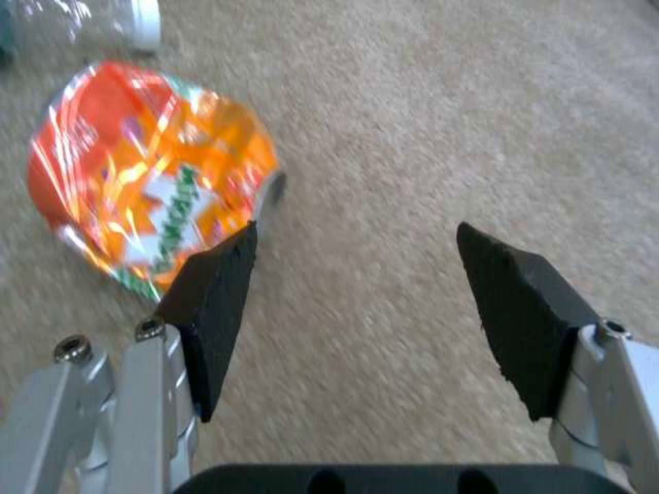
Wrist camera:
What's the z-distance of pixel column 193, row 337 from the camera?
The depth at pixel column 193, row 337 is 8 centimetres.
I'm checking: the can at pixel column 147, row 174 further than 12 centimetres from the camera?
yes
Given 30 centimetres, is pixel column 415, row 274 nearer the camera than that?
yes
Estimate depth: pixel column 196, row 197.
Pixel column 196, row 197 has a depth from the camera of 16 centimetres.
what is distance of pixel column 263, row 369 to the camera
The image puts pixel column 263, row 369 at a depth of 16 centimetres.
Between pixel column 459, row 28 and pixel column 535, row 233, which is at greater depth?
Comparing pixel column 535, row 233 and pixel column 459, row 28, the more distant object is pixel column 459, row 28.
